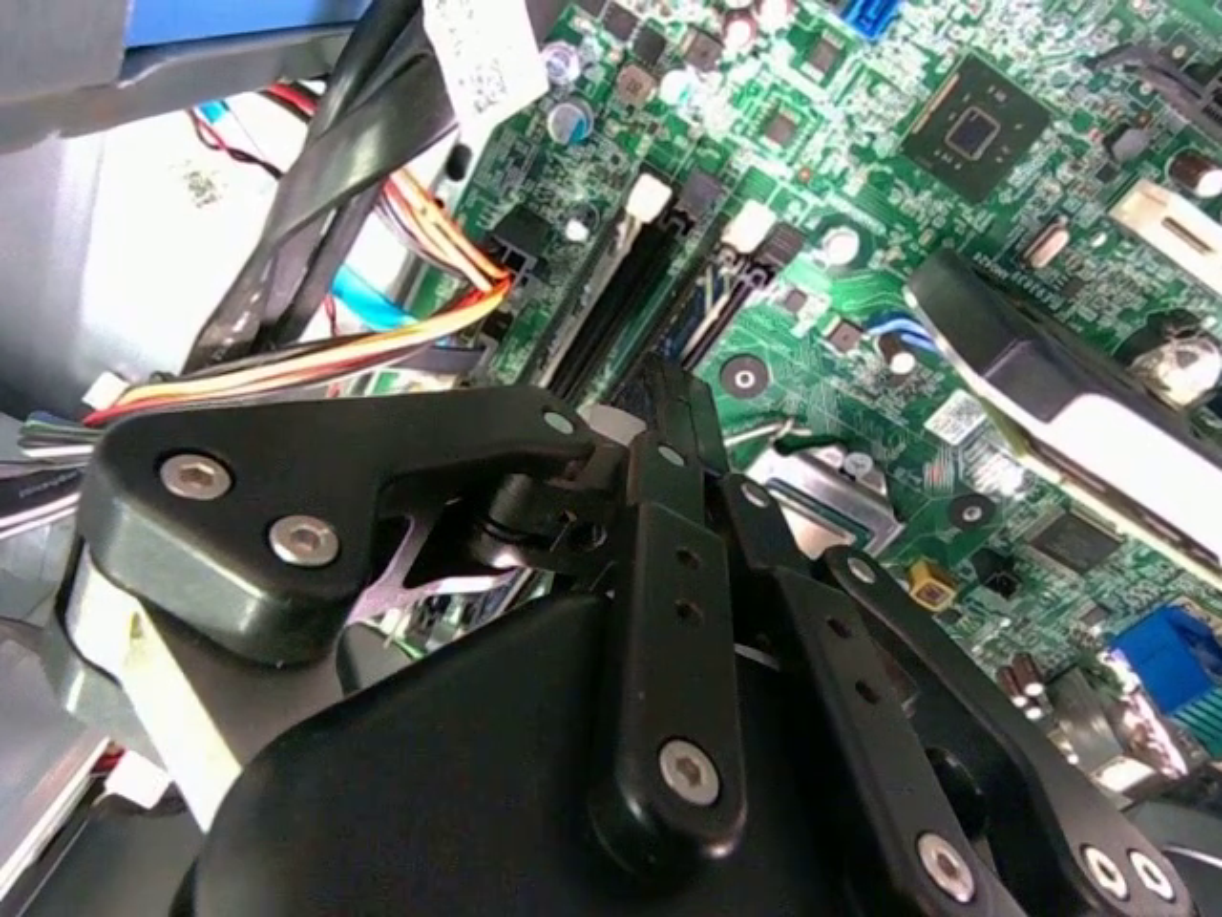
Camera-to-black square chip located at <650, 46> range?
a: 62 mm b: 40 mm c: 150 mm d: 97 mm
c

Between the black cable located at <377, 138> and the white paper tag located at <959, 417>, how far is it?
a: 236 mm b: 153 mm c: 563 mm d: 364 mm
b

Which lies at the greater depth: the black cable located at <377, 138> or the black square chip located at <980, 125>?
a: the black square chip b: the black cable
a

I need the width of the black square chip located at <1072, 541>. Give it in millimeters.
14 mm

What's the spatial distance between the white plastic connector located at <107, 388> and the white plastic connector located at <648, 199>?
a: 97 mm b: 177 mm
b

